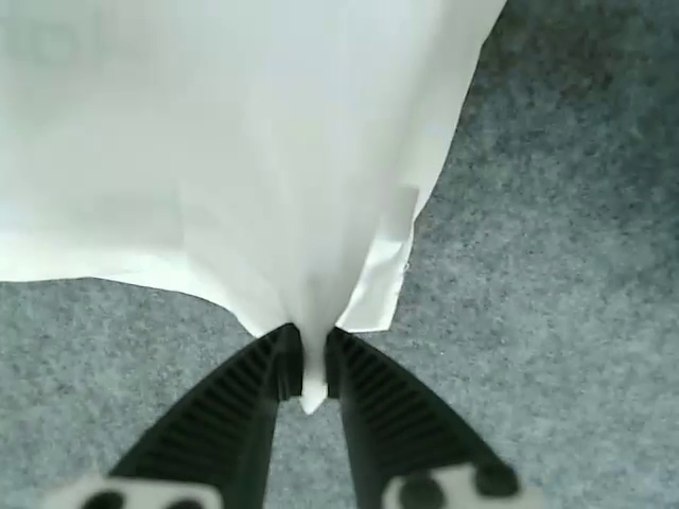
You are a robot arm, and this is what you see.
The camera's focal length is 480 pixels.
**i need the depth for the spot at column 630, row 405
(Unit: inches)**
7.7

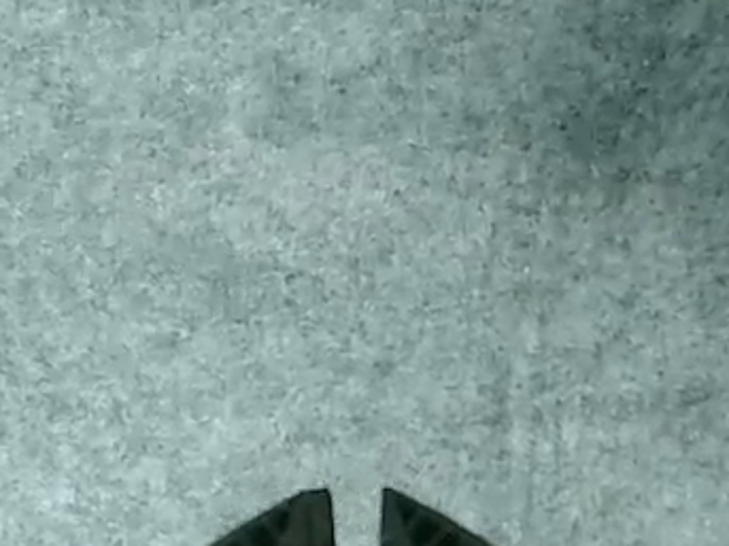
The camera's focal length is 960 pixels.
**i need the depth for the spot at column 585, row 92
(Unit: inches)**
8.2

